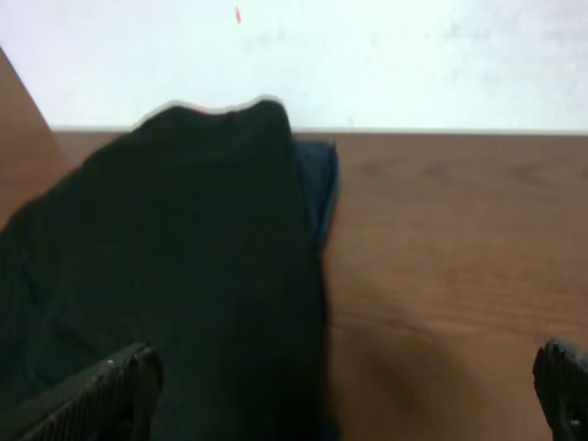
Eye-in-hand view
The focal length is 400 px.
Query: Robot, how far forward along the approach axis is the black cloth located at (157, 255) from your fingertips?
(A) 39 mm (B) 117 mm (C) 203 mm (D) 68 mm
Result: C
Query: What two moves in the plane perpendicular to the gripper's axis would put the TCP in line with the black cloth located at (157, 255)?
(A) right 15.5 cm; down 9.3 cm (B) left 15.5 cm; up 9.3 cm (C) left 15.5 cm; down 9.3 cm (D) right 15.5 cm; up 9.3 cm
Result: C
